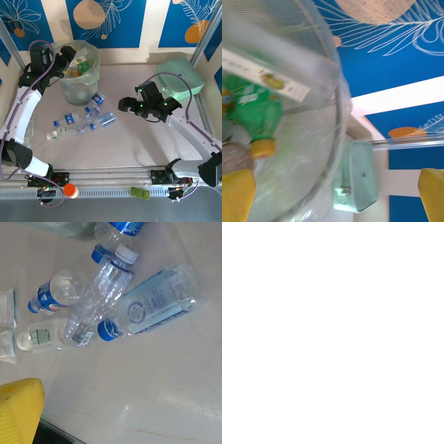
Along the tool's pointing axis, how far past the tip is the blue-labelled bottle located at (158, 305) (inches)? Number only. 6.7
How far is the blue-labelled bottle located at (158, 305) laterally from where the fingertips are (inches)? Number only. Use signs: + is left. -0.8
